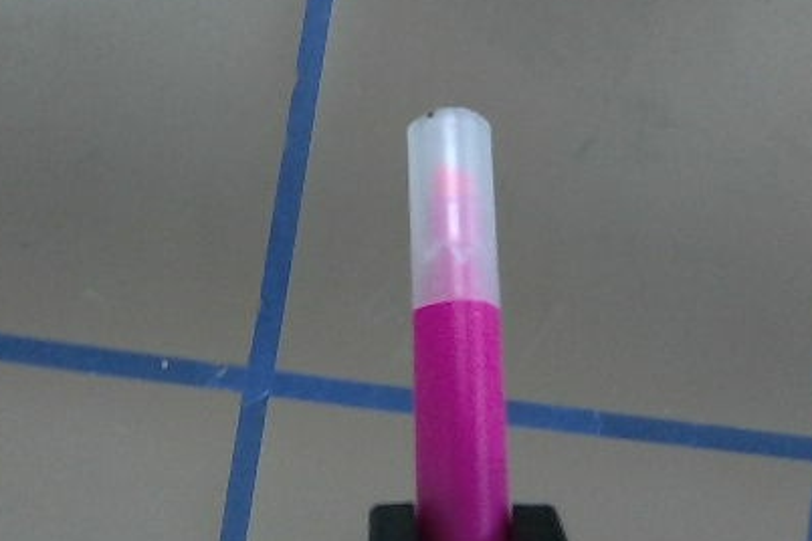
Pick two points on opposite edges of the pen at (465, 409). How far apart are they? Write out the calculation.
Real size ≈ 1.5 cm
Opposite edges: (415, 412), (504, 408)
Apparent size = √((504 − 415)² + (412 − 408)²) = 89 px
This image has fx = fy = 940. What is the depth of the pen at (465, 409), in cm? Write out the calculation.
Depth = focal length × real size ÷ apparent size = 940 × 1.5 ÷ 89 = 15.8 cm
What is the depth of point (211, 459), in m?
0.354
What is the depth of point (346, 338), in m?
0.363
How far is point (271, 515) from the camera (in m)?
0.357
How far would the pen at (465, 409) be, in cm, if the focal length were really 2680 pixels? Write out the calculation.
Depth = focal length × real size ÷ apparent size = 2680 × 1.5 ÷ 89 = 45.2 cm
